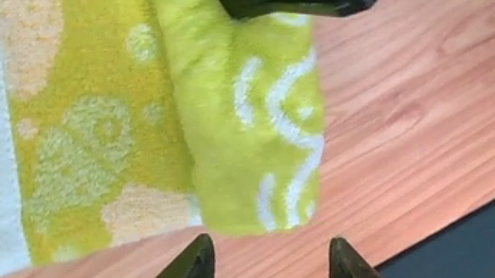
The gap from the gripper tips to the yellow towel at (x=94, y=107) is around 9 centimetres.
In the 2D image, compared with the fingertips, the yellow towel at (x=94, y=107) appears higher.
